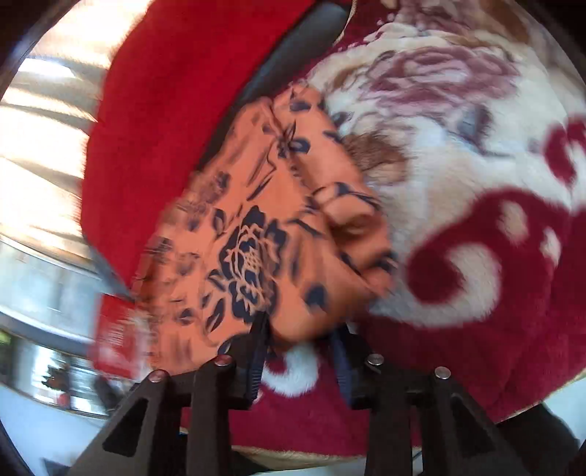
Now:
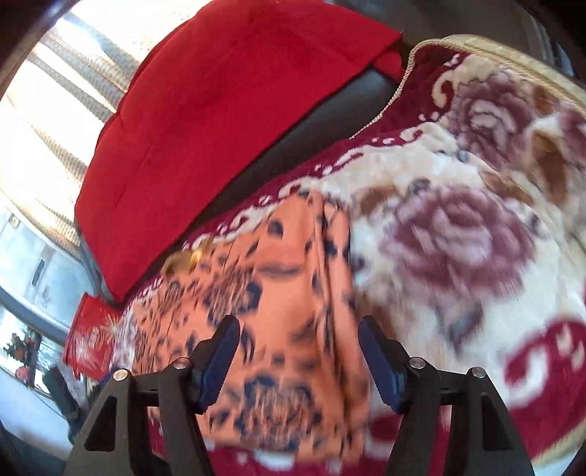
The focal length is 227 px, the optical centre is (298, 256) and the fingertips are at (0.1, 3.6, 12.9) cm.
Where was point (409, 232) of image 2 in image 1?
[382, 79]
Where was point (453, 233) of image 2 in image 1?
[426, 69]
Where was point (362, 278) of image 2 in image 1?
[346, 125]
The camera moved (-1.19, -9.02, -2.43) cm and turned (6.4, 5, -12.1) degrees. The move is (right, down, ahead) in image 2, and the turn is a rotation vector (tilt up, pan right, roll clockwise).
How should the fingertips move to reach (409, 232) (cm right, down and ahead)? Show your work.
Match in image 1: (382, 79)
Lens distortion: too large to triangulate
Depth by eye ≈ 17.8 cm
Right of the camera ≈ 9.6 cm
Down from the camera ≈ -2.1 cm
Offset = (right, down, depth) − fingertips = (9.6, -2.1, 17.8) − (0.1, 3.6, 12.9) = (9.5, -5.7, 4.9) cm
Would closing now pinch that exact spot? no
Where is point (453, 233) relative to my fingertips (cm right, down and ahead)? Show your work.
Match in image 1: (426, 69)
Lens distortion: too large to triangulate
Depth by eye ≈ 15.1 cm
Right of the camera ≈ 12.5 cm
Down from the camera ≈ -1.8 cm
Offset = (right, down, depth) − fingertips = (12.5, -1.8, 15.1) − (0.1, 3.6, 12.9) = (12.4, -5.4, 2.2) cm
Would closing now pinch that exact spot? no
